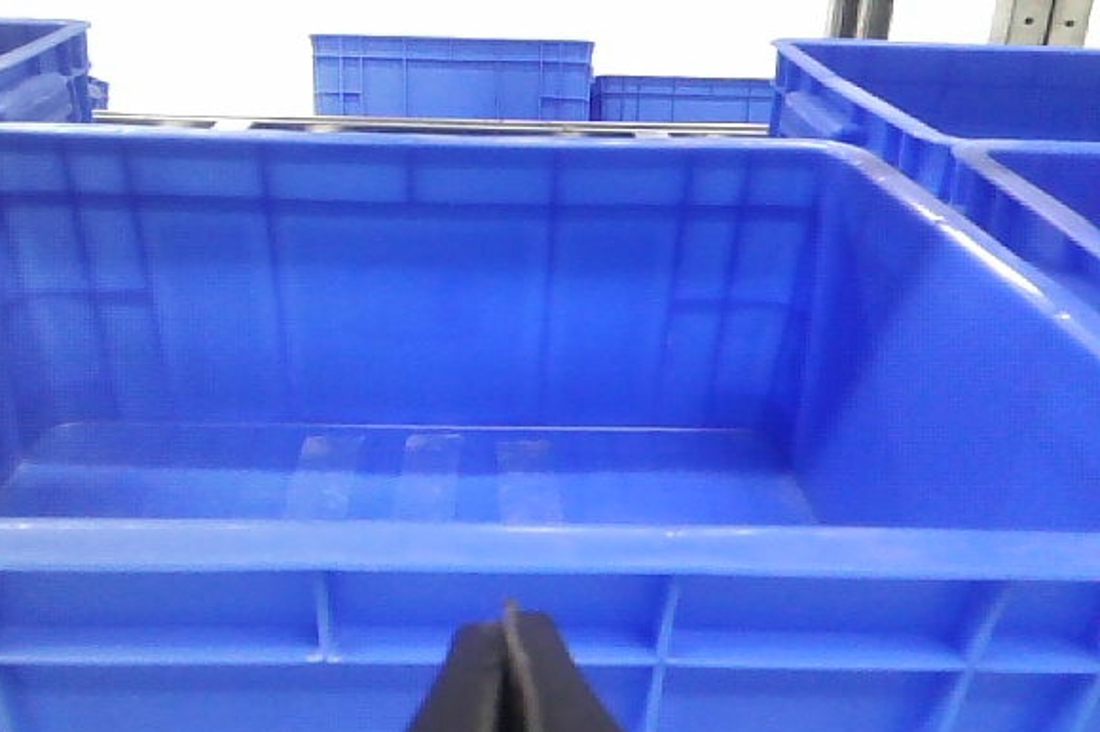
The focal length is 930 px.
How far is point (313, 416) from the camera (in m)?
0.491
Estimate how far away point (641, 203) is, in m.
0.436
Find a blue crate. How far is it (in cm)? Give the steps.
Pixel: (372, 76)
Edge pixels: (316, 74), (589, 82)
Apparent size = √((589 - 316)² + (82 - 74)²) = 273 px
True size ≈ 33.6 cm
Depth = focal length · true size / apparent size = 930 · 33.6 / 273 = 114.5 cm
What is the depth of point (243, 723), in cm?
19.5
